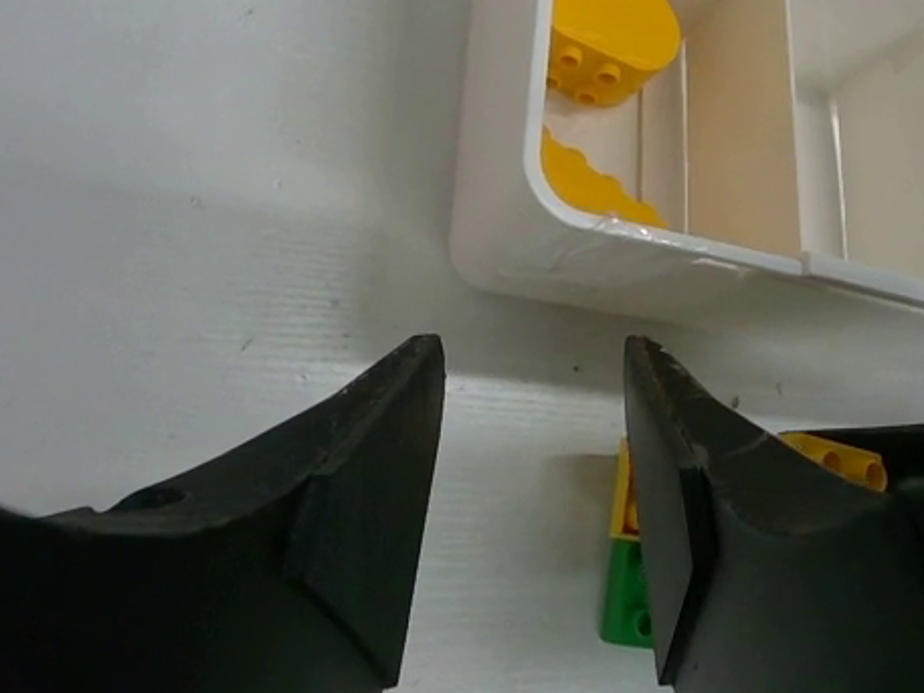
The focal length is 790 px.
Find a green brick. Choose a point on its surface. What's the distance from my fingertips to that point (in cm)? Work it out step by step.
Where the fingertips would meet: at (543, 352), depth ≈ 14.9 cm
Green brick: at (625, 613), depth ≈ 24.8 cm
Forward = object depth - fingertip depth = 24.8 - 14.9 = 9.9 cm
Right of the fingertips ≈ 2.2 cm
Down from the fingertips ≈ 9.3 cm
Distance = √(forward² + right² + down²) = √(9.9² + 2.2² + 9.3²) = 13.8 cm
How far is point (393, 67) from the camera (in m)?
0.276
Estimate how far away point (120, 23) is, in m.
0.236
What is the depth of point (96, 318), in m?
0.213
